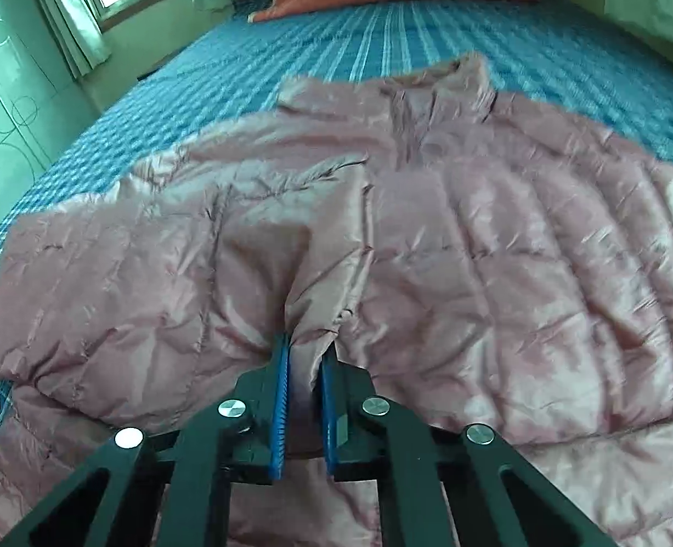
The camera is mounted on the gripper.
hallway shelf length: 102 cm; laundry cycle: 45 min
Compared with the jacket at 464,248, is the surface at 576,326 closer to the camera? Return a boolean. True
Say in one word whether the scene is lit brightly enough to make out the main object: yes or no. Yes
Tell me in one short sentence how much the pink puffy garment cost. The photo can't show what the garment cost.
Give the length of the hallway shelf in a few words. 102 cm long
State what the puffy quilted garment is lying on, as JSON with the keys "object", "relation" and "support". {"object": "quilted garment", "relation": "on", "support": "blue patterned bed cover"}
